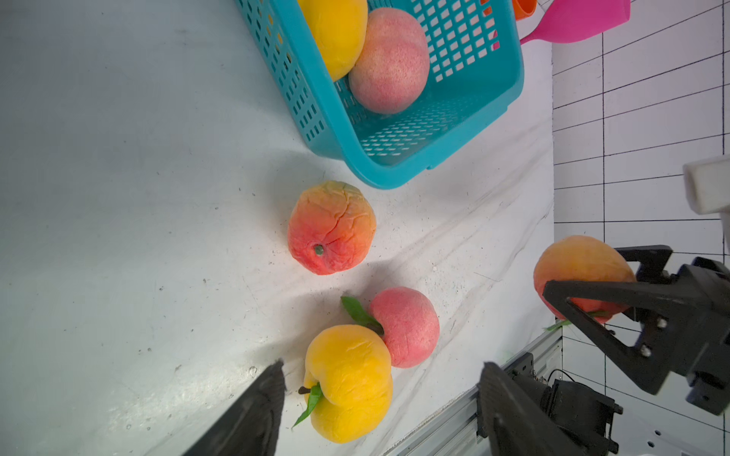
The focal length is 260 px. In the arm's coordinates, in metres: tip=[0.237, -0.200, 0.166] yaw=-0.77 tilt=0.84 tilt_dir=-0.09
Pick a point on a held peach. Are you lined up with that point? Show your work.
Held peach: pixel (580, 268)
Where the gripper would land if it went straight down: (254, 297)
Gap right in the image ≈ 0.186 m
Gap up in the image ≈ 0.021 m
Image right, in the arm's axes = (cos(yaw), sin(yaw)) = (cos(-0.77), sin(-0.77)) = (0.718, -0.696)
Image up, in the arm's axes = (-sin(yaw), cos(yaw)) = (0.696, 0.718)
Move = gap right * image right + gap up * image up = 0.186 * (0.718, -0.696) + 0.021 * (0.696, 0.718) = (0.148, -0.114) m
Target = tip + move = (0.237, -0.200) + (0.148, -0.114) = (0.385, -0.314) m
Distance to move = sqrt(0.148^2 + (-0.114)^2) = 0.187 m
Lined up (within 0.02 m)? 0.187 >= 0.02, so no
